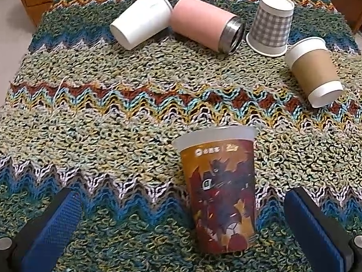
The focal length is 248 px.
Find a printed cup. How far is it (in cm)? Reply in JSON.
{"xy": [221, 193], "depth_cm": 20.5}
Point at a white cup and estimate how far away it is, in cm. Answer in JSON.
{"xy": [141, 20], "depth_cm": 33.8}
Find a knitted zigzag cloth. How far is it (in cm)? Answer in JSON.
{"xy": [107, 100], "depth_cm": 32.3}
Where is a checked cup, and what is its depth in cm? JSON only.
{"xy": [272, 25], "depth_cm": 32.4}
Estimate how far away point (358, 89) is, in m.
0.34
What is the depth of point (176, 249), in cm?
23.9
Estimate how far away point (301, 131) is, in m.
0.30
